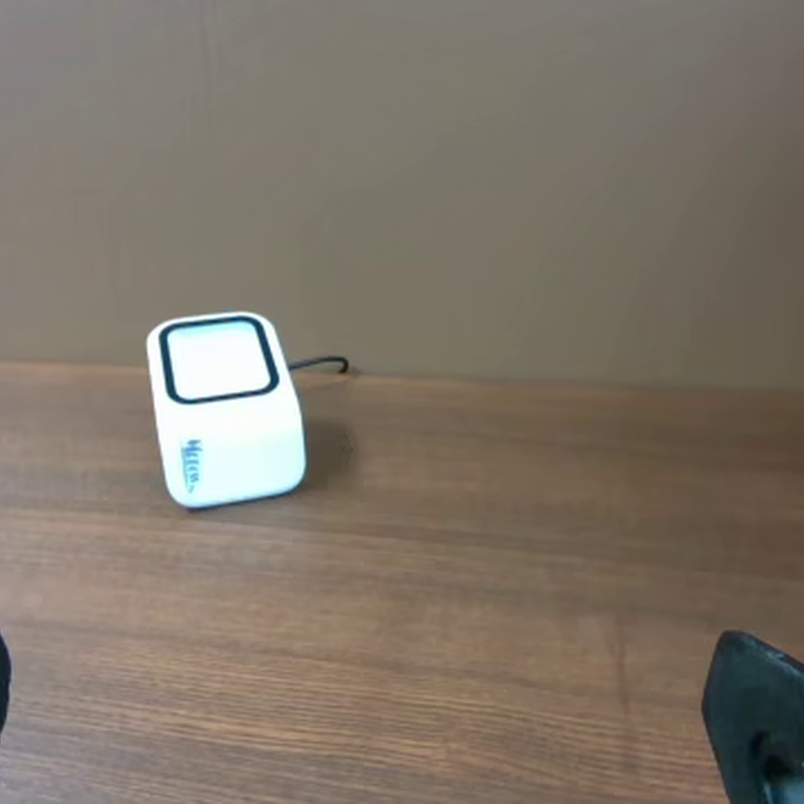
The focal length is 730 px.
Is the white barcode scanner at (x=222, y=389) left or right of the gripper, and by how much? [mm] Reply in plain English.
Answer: To be in line with the white barcode scanner at (x=222, y=389), the fingertips should slide 88 mm left.
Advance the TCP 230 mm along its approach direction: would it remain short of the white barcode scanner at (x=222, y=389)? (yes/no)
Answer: yes
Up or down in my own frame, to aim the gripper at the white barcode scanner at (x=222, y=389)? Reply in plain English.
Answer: In the gripper frame, the vertical direction toward the white barcode scanner at (x=222, y=389) is down.
